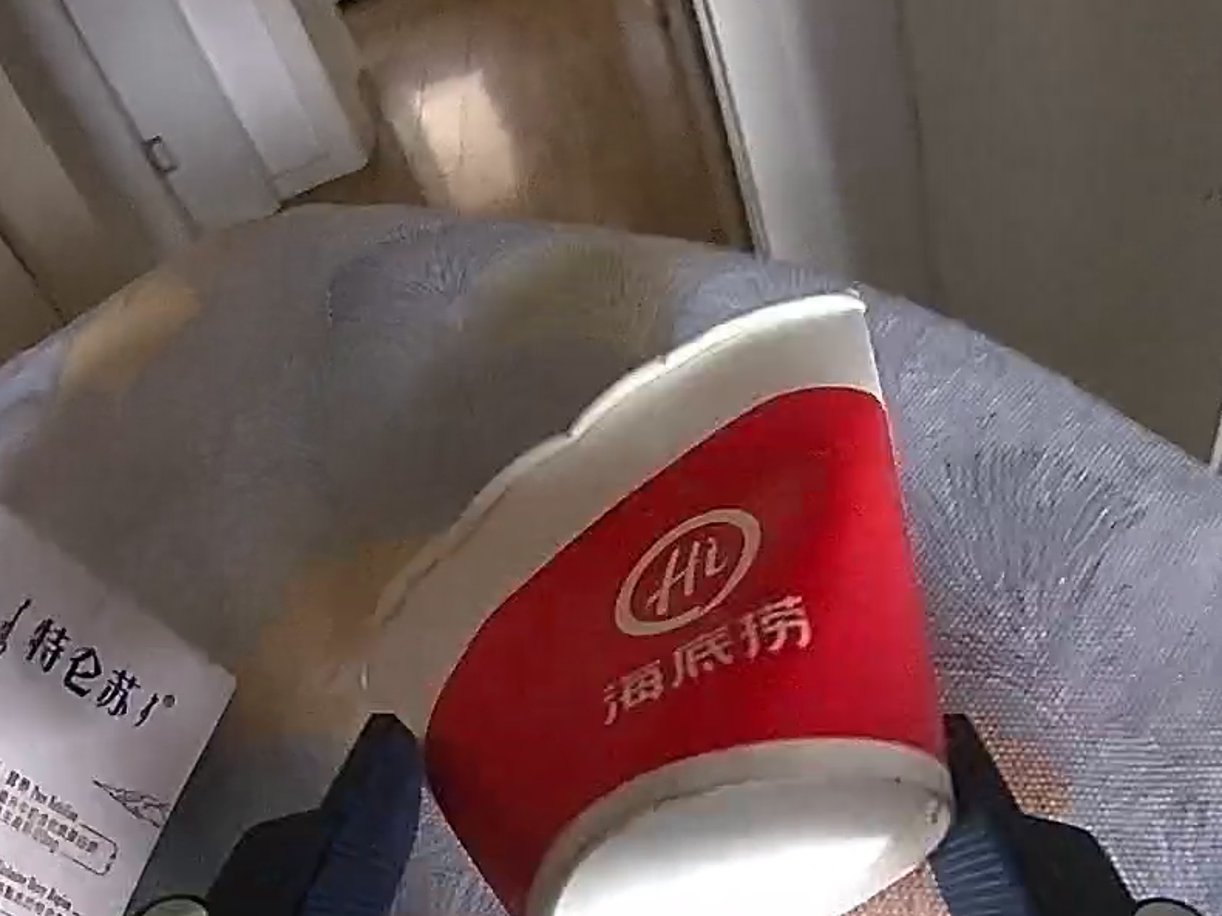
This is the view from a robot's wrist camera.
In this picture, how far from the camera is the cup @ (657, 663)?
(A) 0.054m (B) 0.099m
B
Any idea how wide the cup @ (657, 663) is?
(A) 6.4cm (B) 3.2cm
A
